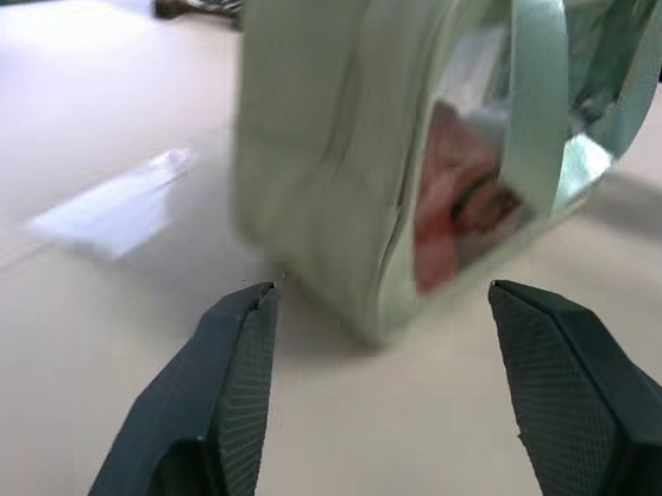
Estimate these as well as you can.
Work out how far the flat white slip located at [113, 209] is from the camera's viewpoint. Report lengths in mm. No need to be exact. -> 272 mm
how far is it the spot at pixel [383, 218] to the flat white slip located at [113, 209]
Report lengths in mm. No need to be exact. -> 176 mm
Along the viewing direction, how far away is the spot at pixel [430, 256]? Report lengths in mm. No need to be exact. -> 196 mm
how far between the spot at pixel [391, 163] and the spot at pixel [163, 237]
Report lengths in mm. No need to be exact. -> 143 mm
